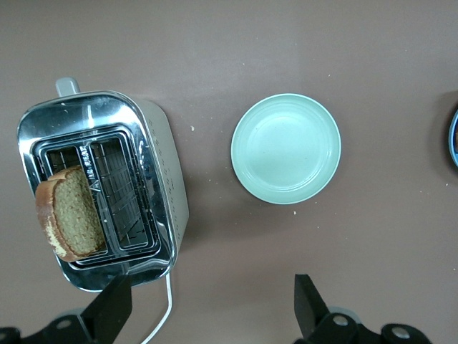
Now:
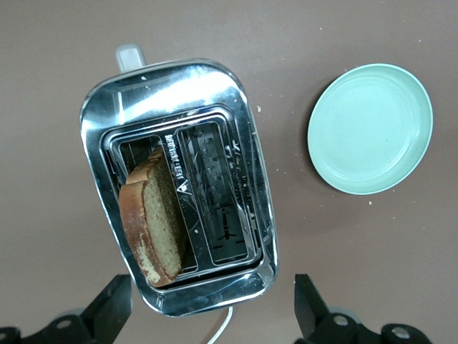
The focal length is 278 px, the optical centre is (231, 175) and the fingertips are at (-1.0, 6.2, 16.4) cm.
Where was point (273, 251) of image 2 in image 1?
[169, 241]
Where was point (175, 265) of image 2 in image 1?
[87, 247]
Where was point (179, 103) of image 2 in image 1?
[89, 123]
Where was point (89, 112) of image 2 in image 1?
[23, 127]
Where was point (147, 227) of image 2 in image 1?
[55, 212]
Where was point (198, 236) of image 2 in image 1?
[107, 224]
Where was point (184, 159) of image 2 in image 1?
[95, 164]
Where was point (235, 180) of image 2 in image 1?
[134, 182]
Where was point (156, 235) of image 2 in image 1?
[65, 220]
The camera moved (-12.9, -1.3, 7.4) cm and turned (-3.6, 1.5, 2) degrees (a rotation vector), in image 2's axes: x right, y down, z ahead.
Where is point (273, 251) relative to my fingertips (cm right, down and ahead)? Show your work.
In image 1: (169, 241)
Lens distortion: small
Without the rotation = (169, 241) rotated by (3.6, -1.5, -2) degrees = (164, 225)
Shift in x = 164 - 273 = -109 px
Pixels from centre = 164 - 231 = -67 px
Depth = (focal length * move right - pixels from centre * move ahead) / shift = (278 * (-12.9) - (-67) * 7.4) / (-109) = (-3586.2 - (-495.8)) / (-109) = -3090.4 / (-109) = 28.4 cm
Right of the camera = (x - centre x) * depth / focal length = (273 - 231) * 28.4 / 278 = 4.3 cm
Down from the camera = (y - centre y) * depth / focal length = (251 - 175) * 28.4 / 278 = 7.8 cm
Offset = (right, down, depth) - fingertips = (4.3, 7.8, 28.4) - (-1.0, 6.2, 16.4) = (5.3, 1.6, 12.0) cm
Between the fingers? no
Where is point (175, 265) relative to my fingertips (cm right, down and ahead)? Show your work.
In image 1: (87, 247)
Lens distortion: small
Without the rotation = (87, 247) rotated by (3.6, -1.5, -2) degrees = (82, 235)
Shift in x = 82 - 175 = -93 px
Pixels from centre = 82 - 231 = -149 px
Depth = (focal length * move right - pixels from centre * move ahead) / shift = (278 * (-12.9) - (-149) * 7.4) / (-93) = (-3586.2 - (-1102.6)) / (-93) = -2483.6 / (-93) = 26.7 cm
Right of the camera = (x - centre x) * depth / focal length = (175 - 231) * 26.7 / 278 = -5.4 cm
Down from the camera = (y - centre y) * depth / focal length = (265 - 175) * 26.7 / 278 = 8.6 cm
Offset = (right, down, depth) - fingertips = (-5.4, 8.6, 26.7) - (-1.0, 6.2, 16.4) = (-4.4, 2.4, 10.3) cm
Between the fingers? no
